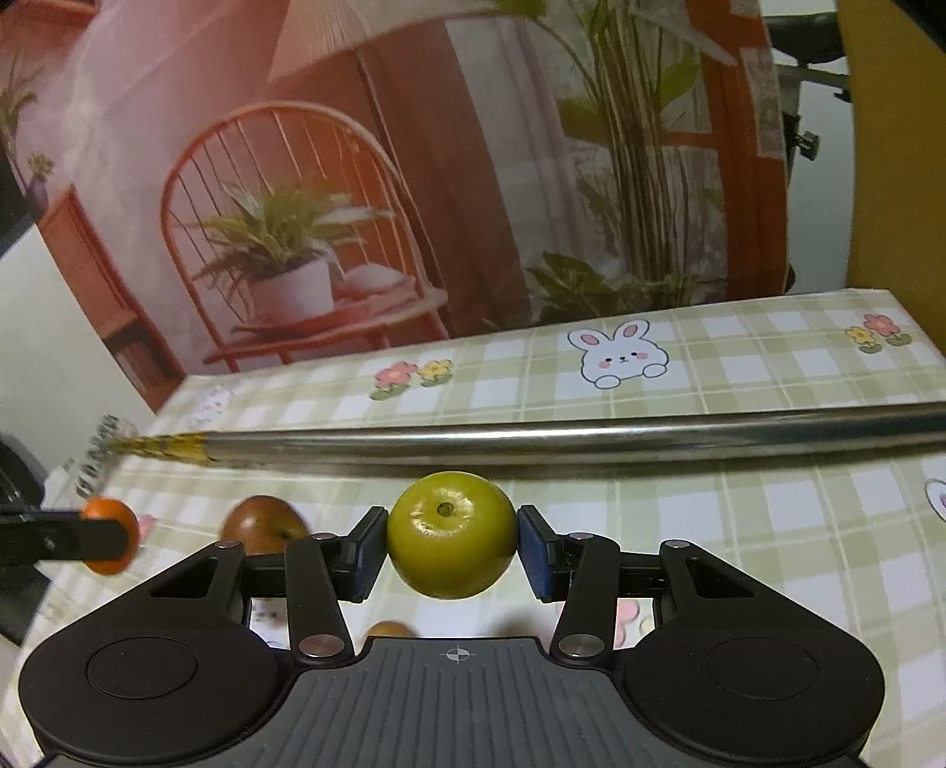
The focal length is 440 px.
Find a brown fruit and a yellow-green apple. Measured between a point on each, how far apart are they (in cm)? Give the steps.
Brown fruit: at (262, 521), depth ≈ 23.8 cm
Yellow-green apple: at (449, 535), depth ≈ 12.2 cm
Offset in the image plane ≈ 11.5 cm
Depth offset = 23.8 − 12.2 = 11.6 cm
Straight-line distance = √(offset in the image plane² + depth offset²) = √(11.5² + 11.6²) = 16.3 cm
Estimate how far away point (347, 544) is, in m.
0.106
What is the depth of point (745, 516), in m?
0.201
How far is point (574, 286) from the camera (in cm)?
56.5
